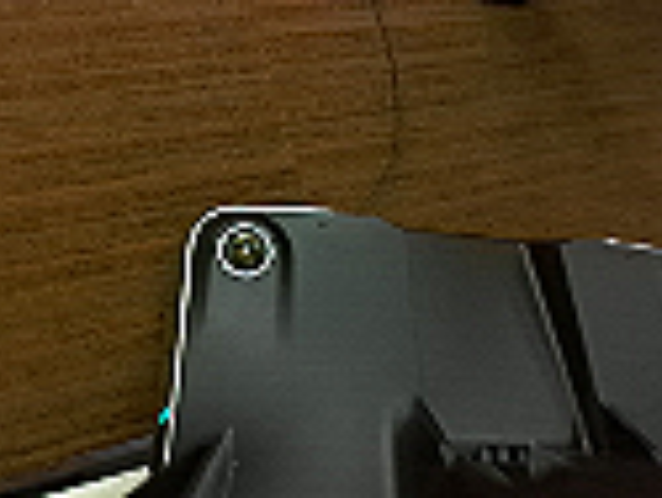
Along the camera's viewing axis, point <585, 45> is 41.9 inches out.
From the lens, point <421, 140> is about 35.0 inches away.
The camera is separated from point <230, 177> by 30.1 inches.
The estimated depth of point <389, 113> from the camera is 35.0 inches.
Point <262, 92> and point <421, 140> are 11.8 inches apart.
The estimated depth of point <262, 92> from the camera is 33.1 inches.
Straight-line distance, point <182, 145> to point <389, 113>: 14.8 inches.
